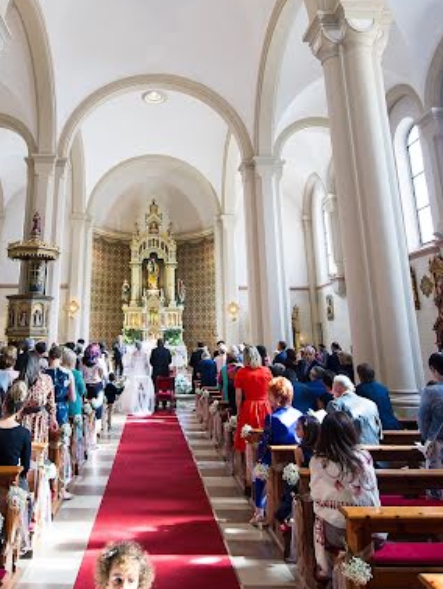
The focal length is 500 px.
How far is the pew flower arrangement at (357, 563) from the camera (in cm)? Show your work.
Endpoints: (365, 548), (365, 585)
Actual size ~ 16.5 cm
Size in pixels = 585 - 548 = 37 px
Depth = focal length * actual size / size in pixels = 500 * 16.5 / 37 = 223.0 cm
